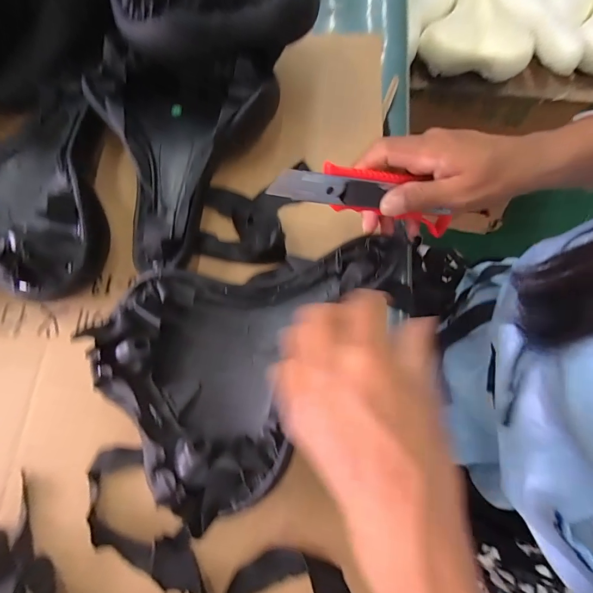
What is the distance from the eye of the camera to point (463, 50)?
1.819ft

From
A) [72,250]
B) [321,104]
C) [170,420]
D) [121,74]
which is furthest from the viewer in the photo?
[321,104]

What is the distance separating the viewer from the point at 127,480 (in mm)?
271

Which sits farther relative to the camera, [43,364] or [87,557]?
[43,364]

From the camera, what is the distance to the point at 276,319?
0.878ft

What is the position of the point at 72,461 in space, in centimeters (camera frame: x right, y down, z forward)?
(-18.3, 13.4, 28.1)

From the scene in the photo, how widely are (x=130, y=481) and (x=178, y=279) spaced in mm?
165

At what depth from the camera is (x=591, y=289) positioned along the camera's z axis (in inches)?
7.57

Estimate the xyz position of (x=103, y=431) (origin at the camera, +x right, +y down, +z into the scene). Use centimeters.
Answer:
(-16.5, 11.5, 29.4)

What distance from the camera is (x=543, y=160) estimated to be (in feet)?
0.75

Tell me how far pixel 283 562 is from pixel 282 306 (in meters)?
0.18

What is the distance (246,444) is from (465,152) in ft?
0.78

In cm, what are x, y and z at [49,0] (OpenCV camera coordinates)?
(-22.9, -27.4, 31.9)

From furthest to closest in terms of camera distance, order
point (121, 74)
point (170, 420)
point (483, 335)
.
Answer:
point (483, 335), point (121, 74), point (170, 420)

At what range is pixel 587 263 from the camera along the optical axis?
0.665 ft

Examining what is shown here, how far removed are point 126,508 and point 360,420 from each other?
223 mm

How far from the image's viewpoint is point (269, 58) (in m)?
0.31

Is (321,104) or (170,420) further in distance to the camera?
(321,104)

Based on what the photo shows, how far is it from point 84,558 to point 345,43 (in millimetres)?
561

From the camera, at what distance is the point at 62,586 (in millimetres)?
249

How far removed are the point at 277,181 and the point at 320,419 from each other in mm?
140

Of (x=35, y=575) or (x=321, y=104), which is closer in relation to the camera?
(x=35, y=575)

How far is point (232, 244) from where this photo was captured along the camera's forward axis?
325mm
